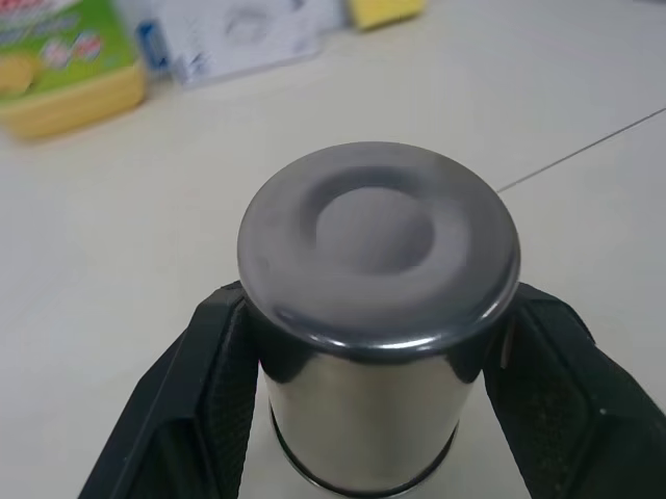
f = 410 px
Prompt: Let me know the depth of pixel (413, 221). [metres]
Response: roughly 0.07 m

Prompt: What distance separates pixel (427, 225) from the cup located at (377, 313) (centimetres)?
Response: roughly 2 cm

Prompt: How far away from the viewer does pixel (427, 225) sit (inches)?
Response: roughly 3 in

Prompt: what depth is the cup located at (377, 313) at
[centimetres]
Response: roughly 6 cm

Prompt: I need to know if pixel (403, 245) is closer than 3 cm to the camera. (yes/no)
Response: no

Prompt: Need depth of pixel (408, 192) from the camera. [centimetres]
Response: roughly 8 cm

